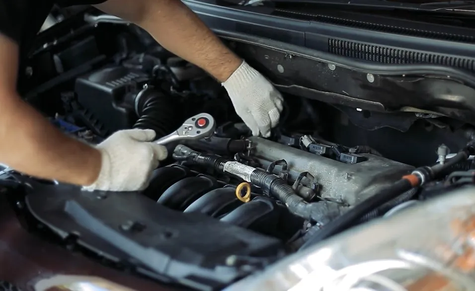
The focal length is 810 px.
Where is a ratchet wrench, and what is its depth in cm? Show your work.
Location: (192, 129)
Opposite edges: (155, 143), (214, 121)
Apparent size = sqrt((214 - 155)^2 + (143 - 121)^2) = 63 px
Actual size: about 13.3 cm
Depth = focal length * actual size / apparent size = 810 * 13.3 / 63 = 171.0 cm
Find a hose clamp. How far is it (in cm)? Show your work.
Location: (140, 97)
Opposite edges: (135, 112), (147, 84)
Apparent size = sqrt((147 - 135)^2 + (112 - 84)^2) = 30 px
Actual size: about 7.2 cm
Depth = focal length * actual size / apparent size = 810 * 7.2 / 30 = 194.4 cm
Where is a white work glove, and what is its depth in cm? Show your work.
Location: (128, 161)
Opposite edges: (85, 189), (155, 135)
Apparent size = sqrt((155 - 85)^2 + (189 - 135)^2) = 88 px
Actual size: about 16.9 cm
Depth = focal length * actual size / apparent size = 810 * 16.9 / 88 = 155.6 cm
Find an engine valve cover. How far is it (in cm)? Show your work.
Location: (334, 171)
Opposite edges: (253, 153), (396, 180)
Apparent size = sqrt((396 - 253)^2 + (180 - 153)^2) = 146 px
Actual size: about 29.0 cm
Depth = focal length * actual size / apparent size = 810 * 29.0 / 146 = 160.9 cm
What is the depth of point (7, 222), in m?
1.55
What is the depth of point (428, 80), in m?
1.54
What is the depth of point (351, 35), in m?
1.66
